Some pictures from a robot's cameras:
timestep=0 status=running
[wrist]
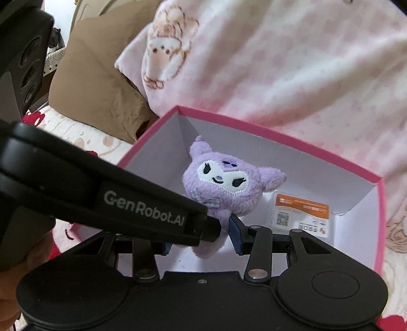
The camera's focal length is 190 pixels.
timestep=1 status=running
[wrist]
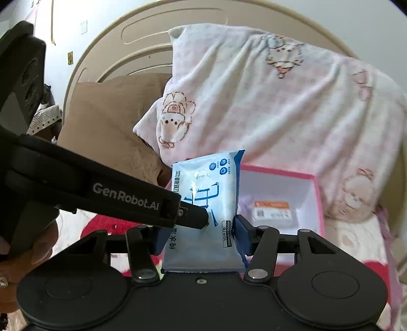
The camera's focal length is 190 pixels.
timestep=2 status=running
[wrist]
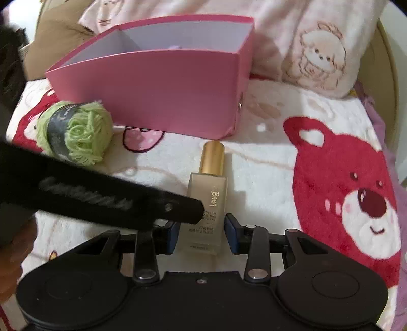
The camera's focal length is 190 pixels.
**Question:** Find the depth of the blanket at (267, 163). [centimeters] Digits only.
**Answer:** 19.4

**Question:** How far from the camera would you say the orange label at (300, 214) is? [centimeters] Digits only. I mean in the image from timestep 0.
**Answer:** 21.4

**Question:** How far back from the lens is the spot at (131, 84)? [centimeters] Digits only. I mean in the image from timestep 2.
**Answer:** 17.7

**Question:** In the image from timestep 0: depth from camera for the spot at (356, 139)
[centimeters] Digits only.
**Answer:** 17.5

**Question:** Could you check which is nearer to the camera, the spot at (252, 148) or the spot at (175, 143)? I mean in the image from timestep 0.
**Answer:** spot at (252, 148)

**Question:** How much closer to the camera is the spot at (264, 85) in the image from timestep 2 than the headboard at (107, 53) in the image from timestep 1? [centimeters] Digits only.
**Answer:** 30.2

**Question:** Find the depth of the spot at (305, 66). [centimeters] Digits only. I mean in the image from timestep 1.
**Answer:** 30.4

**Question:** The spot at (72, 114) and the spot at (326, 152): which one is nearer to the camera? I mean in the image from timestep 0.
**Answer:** spot at (326, 152)

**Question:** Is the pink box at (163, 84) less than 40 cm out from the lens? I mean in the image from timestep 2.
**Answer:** Yes.

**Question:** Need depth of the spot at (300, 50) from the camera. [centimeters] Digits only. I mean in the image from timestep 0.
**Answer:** 16.3

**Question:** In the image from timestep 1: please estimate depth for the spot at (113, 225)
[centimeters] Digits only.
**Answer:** 42.2

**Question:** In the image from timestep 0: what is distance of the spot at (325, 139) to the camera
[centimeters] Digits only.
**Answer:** 20.3

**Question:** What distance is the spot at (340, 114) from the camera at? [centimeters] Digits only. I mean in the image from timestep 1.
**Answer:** 30.0

